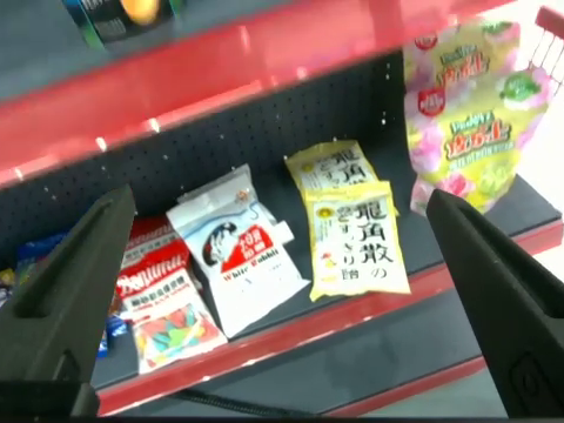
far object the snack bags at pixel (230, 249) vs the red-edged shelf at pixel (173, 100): snack bags
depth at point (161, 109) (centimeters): 21
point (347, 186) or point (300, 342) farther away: point (347, 186)
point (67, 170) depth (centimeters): 57
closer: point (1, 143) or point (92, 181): point (1, 143)
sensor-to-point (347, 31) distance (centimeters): 22
